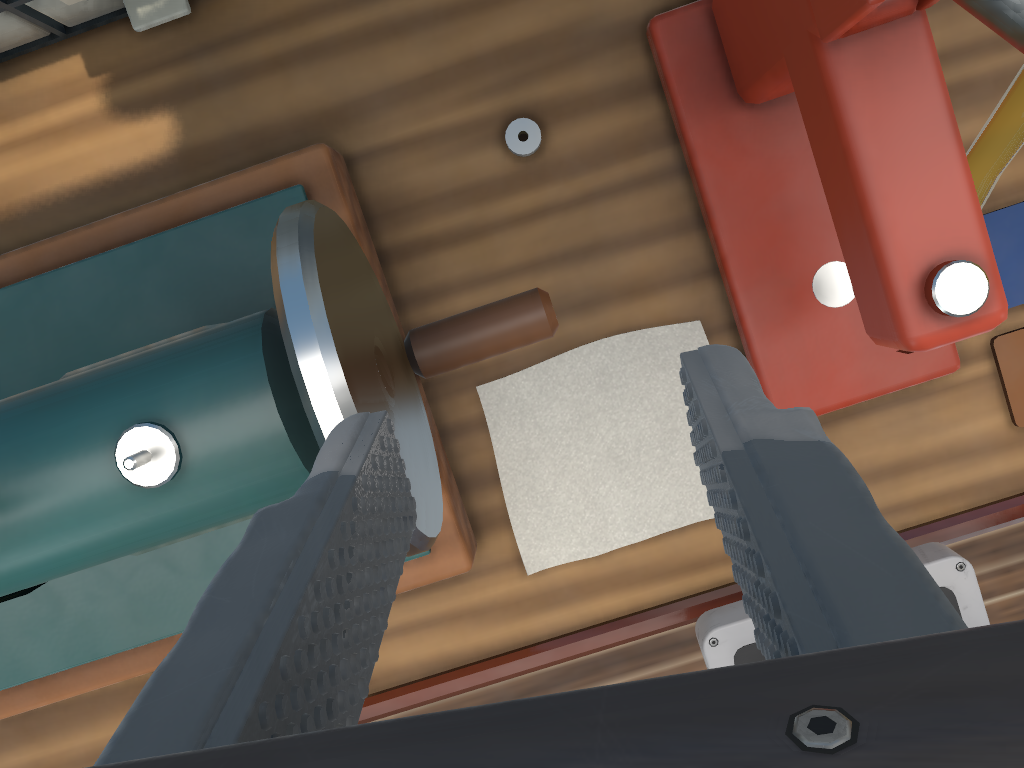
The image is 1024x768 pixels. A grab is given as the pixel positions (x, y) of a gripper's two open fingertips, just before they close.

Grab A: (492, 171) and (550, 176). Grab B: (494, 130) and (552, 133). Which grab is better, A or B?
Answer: B

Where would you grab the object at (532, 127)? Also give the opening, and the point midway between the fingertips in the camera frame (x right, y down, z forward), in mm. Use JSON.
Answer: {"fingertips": [[490, 144], [556, 133]], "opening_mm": 42, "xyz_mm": [7, -152, 593]}

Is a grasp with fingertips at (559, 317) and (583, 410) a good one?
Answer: No

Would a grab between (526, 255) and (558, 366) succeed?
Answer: Yes

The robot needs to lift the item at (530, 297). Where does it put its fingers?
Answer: [[468, 283], [499, 375]]

